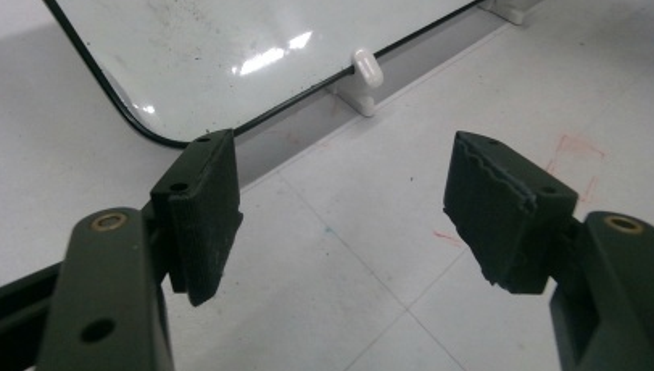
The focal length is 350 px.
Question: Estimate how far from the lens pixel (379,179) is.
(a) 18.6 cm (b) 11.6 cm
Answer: a

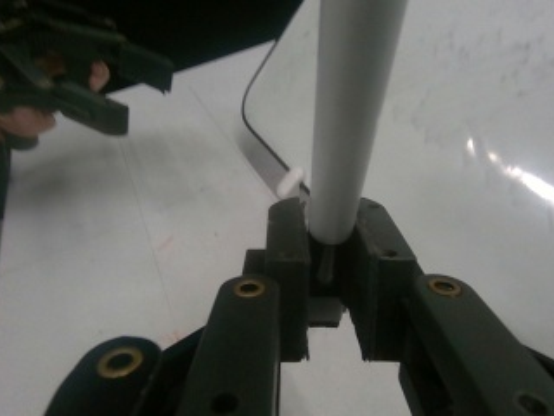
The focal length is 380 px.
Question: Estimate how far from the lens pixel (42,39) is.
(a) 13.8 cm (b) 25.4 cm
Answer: b

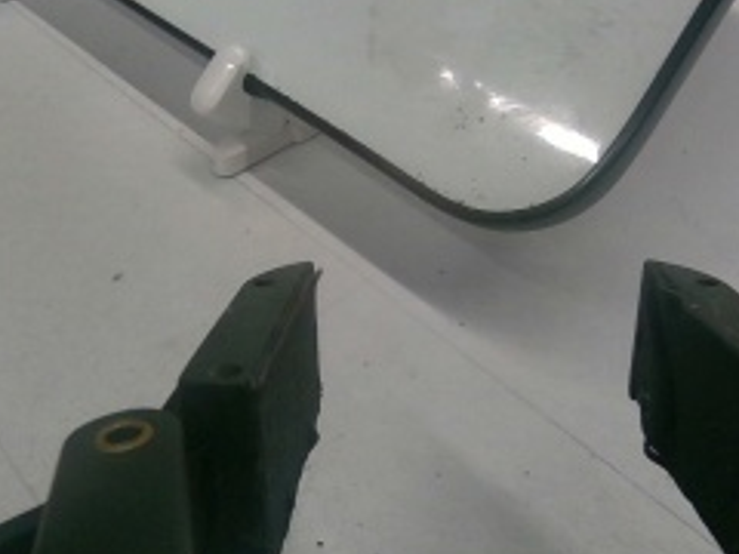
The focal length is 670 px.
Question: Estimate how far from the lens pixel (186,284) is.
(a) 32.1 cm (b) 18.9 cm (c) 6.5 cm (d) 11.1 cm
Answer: b

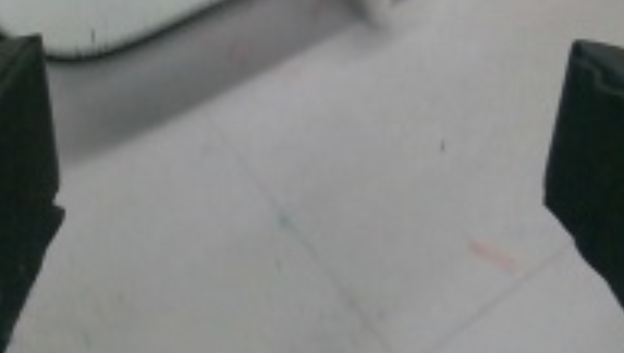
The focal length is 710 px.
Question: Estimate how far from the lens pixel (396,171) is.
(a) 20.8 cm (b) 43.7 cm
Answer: a

